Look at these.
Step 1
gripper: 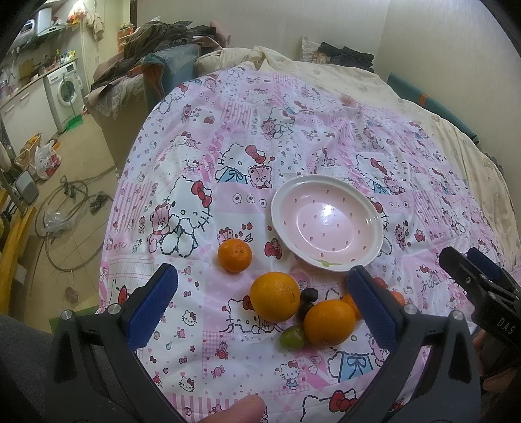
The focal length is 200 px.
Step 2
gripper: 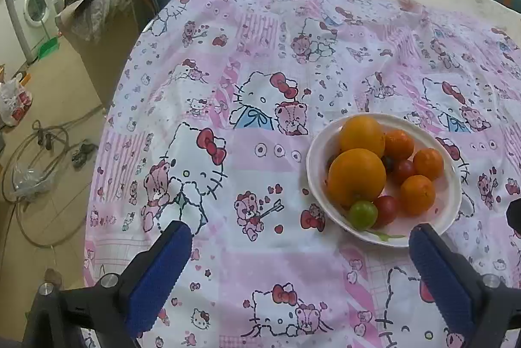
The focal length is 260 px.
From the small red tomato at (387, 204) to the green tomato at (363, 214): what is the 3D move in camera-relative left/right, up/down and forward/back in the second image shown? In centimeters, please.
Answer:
left 3.3 / down 0.4 / back 2.3
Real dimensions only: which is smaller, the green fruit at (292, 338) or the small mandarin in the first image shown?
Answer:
green fruit
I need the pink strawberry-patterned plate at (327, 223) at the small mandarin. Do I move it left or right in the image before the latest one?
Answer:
left
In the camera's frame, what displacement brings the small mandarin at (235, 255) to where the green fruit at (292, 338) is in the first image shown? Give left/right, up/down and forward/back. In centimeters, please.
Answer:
right 6.8 / down 9.2 / back 5.0
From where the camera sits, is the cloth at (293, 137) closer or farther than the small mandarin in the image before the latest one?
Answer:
farther
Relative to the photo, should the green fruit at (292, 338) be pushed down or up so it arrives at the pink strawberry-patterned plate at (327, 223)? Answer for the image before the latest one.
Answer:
up
